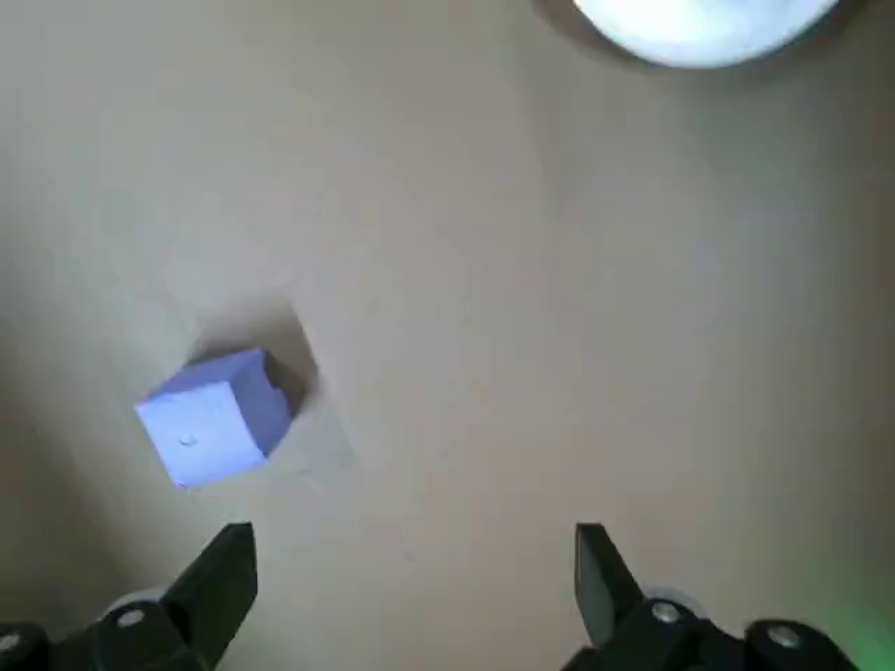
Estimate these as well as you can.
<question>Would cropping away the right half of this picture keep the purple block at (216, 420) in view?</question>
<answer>yes</answer>
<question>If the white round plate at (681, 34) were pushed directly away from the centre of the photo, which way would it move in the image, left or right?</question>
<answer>right</answer>
